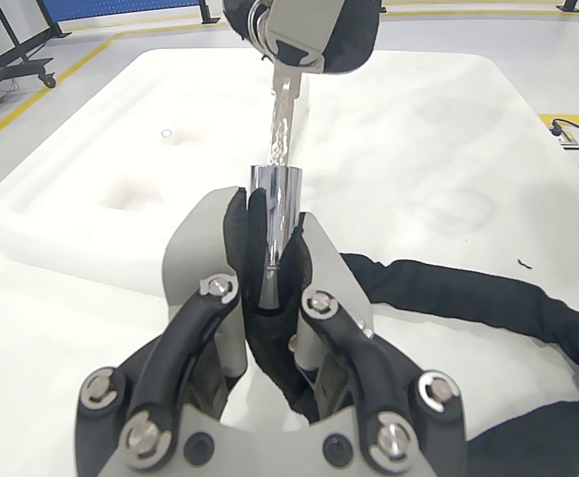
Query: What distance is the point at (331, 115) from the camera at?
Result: approx. 15.8 inches
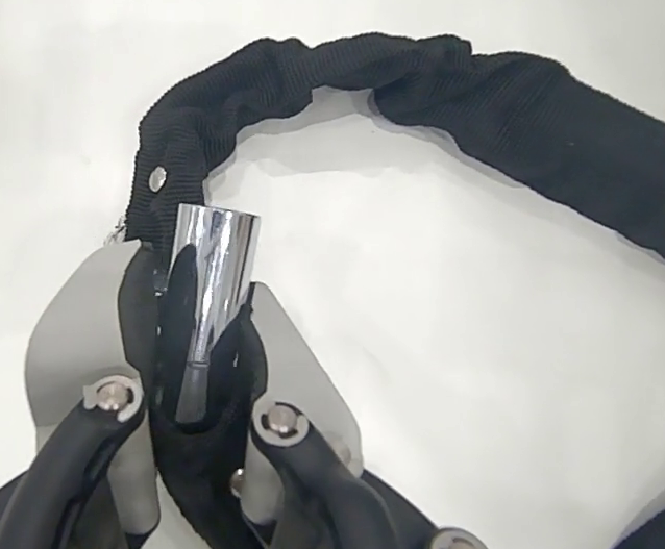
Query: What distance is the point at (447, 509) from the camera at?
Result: approx. 5.5 inches
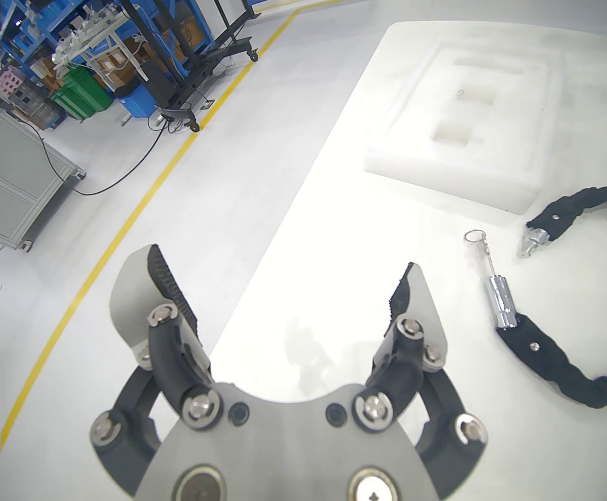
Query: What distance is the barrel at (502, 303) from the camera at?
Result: approx. 8.1 inches
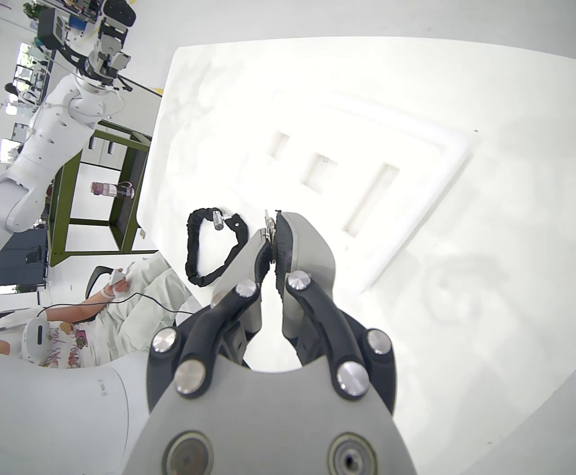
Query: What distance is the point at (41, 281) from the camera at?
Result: approx. 164.2 inches
